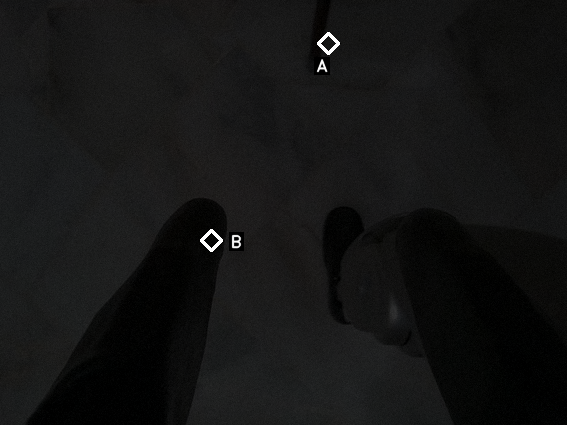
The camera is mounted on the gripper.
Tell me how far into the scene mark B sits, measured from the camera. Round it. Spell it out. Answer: Nine centimetres.
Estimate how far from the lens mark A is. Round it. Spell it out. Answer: Sixty-three centimetres.
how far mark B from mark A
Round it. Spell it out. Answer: Sixty-two centimetres.
